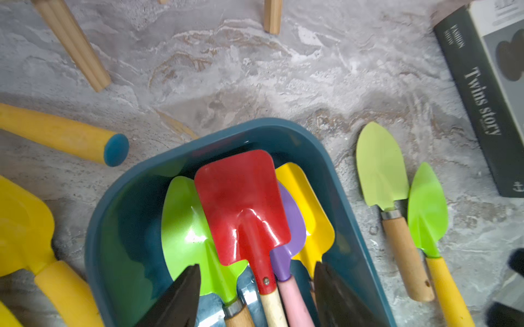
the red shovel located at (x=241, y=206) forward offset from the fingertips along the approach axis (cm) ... 6
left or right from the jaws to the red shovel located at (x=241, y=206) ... left
